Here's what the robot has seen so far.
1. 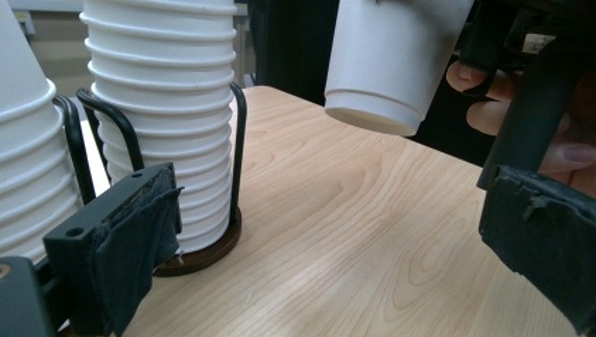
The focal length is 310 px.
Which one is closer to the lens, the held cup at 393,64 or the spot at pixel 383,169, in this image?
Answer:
held cup at 393,64
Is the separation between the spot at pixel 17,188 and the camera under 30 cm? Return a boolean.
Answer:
True
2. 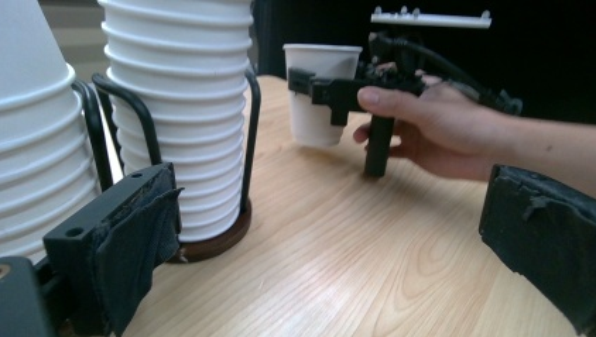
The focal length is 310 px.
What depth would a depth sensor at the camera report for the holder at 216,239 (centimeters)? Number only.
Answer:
24.0
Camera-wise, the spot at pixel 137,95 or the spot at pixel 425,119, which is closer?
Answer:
spot at pixel 137,95
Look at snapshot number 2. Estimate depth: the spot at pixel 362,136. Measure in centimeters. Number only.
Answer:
33.5
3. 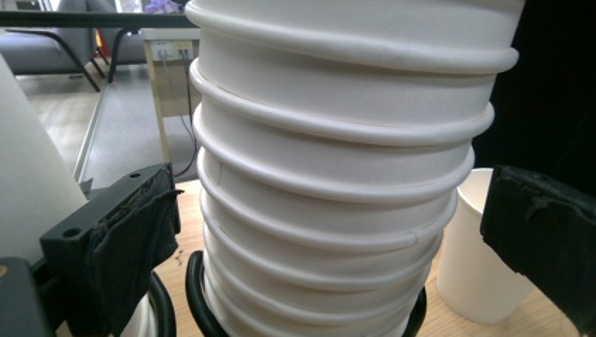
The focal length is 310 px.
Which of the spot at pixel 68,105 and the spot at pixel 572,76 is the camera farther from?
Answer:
spot at pixel 68,105
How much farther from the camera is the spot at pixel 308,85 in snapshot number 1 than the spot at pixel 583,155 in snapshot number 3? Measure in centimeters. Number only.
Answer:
72.0
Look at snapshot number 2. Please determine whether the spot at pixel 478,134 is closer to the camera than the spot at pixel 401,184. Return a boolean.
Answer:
True
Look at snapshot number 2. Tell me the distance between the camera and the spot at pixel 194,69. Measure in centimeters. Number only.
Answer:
16.8
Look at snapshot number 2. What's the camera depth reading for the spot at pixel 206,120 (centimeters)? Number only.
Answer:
18.7
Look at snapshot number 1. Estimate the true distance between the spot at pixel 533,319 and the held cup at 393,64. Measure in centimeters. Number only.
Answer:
22.1
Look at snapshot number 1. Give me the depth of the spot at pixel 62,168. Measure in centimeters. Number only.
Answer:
15.3
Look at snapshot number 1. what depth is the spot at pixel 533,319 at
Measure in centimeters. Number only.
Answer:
22.7
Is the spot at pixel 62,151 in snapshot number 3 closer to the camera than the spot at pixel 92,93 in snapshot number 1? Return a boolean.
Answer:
False
